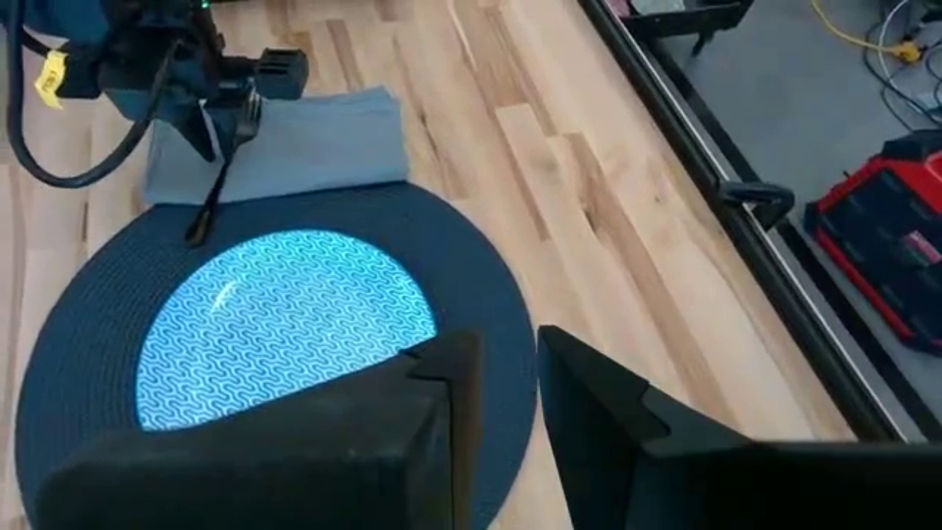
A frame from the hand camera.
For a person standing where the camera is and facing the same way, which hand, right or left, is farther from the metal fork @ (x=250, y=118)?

Right

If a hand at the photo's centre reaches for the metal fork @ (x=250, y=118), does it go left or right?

Left

